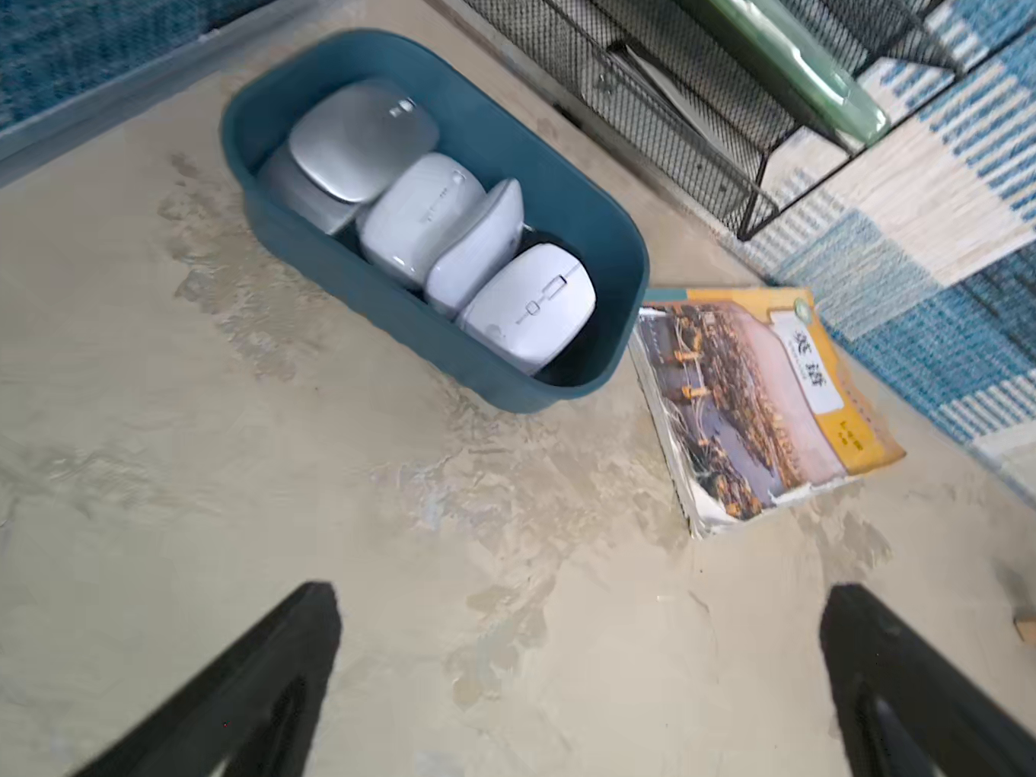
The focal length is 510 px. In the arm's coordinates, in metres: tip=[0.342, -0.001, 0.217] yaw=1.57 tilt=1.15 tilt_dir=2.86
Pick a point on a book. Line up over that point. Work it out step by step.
Book: pixel (770, 431)
Going straight down, the gripper lands at: (366, 660)
Error right in the picture ~ 0.280 m
Error up in the picture ~ 0.153 m
Picture right, in the arm's axes = (cos(yaw), sin(yaw)) = (cos(1.57), sin(1.57)) = (0.001, 1.000)
Picture up, in the arm's axes = (-sin(yaw), cos(yaw)) = (-1.000, 0.001)
Move = error right * picture right + error up * picture up = 0.280 * (0.001, 1.000) + 0.153 * (-1.000, 0.001) = (-0.153, 0.280) m
Goal = tip + move = (0.342, -0.001) + (-0.153, 0.280) = (0.189, 0.279) m
Distance to move = sqrt((-0.153)**2 + 0.280**2) = 0.319 m
Lined up to begin with (within 0.02 m)? 0.319 >= 0.02, so no
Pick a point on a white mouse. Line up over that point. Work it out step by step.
White mouse: pixel (531, 307)
Going straight down, the gripper lands at: (366, 660)
Error right in the picture ~ 0.046 m
Error up in the picture ~ 0.168 m
Picture right, in the arm's axes = (cos(yaw), sin(yaw)) = (cos(1.57), sin(1.57)) = (0.001, 1.000)
Picture up, in the arm's axes = (-sin(yaw), cos(yaw)) = (-1.000, 0.001)
Move = error right * picture right + error up * picture up = 0.046 * (0.001, 1.000) + 0.168 * (-1.000, 0.001) = (-0.168, 0.046) m
Goal = tip + move = (0.342, -0.001) + (-0.168, 0.046) = (0.174, 0.045) m
Distance to move = sqrt((-0.168)**2 + 0.046**2) = 0.174 m
Lined up to begin with (within 0.02 m)? 0.174 >= 0.02, so no
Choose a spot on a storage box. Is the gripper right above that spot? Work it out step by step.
Storage box: pixel (572, 211)
Going straight down, the gripper lands at: (366, 660)
Error right in the picture ~ 0.078 m
Error up in the picture ~ 0.266 m
Picture right, in the arm's axes = (cos(yaw), sin(yaw)) = (cos(1.57), sin(1.57)) = (0.001, 1.000)
Picture up, in the arm's axes = (-sin(yaw), cos(yaw)) = (-1.000, 0.001)
Move = error right * picture right + error up * picture up = 0.078 * (0.001, 1.000) + 0.266 * (-1.000, 0.001) = (-0.266, 0.078) m
Goal = tip + move = (0.342, -0.001) + (-0.266, 0.078) = (0.076, 0.077) m
Distance to move = sqrt((-0.266)**2 + 0.078**2) = 0.277 m
Lined up (within 0.02 m)? 0.277 >= 0.02, so no
